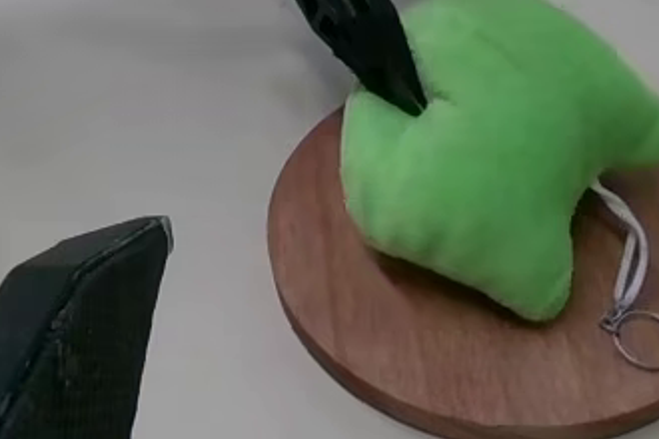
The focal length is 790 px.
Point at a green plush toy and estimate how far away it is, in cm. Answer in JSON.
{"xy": [464, 188], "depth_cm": 19.6}
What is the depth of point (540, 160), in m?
0.201
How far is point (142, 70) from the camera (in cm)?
30.5
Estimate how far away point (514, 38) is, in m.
0.213
